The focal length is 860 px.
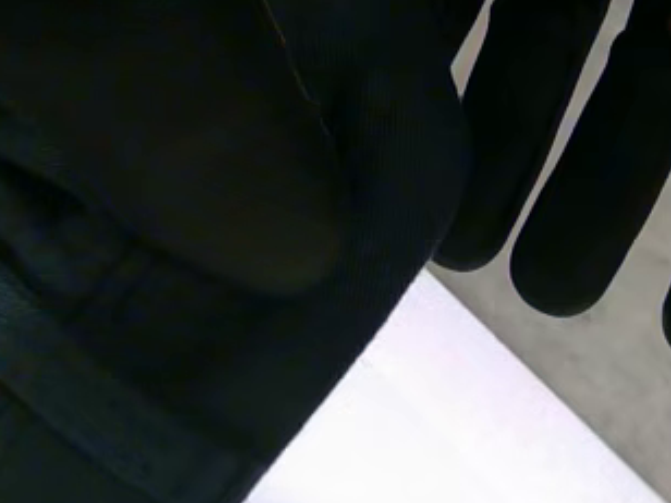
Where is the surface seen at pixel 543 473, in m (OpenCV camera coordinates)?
(0.142, 0.153, 0.568)

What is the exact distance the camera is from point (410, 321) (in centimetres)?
64.9

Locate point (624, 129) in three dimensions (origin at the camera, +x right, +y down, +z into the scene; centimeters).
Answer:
(4.6, -2.0, 13.4)

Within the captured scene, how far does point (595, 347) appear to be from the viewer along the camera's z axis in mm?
659

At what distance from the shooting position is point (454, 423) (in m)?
0.561

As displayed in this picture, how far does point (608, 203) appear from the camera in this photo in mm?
135

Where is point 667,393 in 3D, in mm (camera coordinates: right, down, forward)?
(254, 108, 627)

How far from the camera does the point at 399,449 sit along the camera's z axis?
0.504 meters

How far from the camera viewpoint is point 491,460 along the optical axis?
1.796 feet

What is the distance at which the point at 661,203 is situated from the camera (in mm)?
620

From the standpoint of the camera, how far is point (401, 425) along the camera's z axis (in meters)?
0.528

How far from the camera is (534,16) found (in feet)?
0.454
